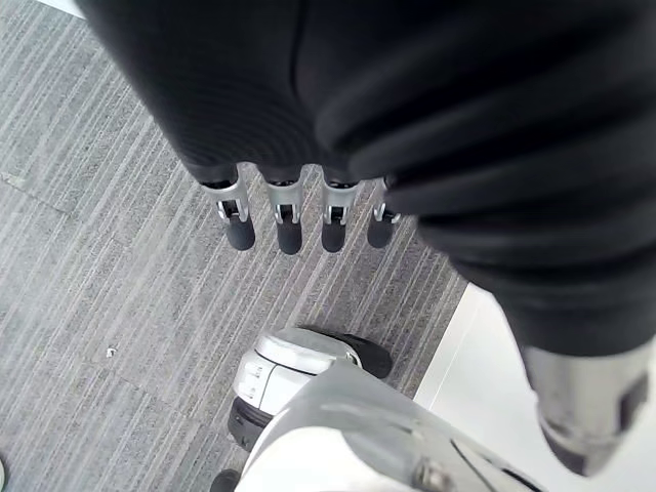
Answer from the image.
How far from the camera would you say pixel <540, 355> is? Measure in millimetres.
Pixel <540, 355> sits about 80mm away.
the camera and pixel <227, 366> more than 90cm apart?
nope
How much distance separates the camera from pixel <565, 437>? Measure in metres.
Approximately 0.103m.
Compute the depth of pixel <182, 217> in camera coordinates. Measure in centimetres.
I'd say 58.0cm.
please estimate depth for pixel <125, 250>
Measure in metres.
About 0.579m.
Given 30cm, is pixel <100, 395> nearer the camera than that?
nope
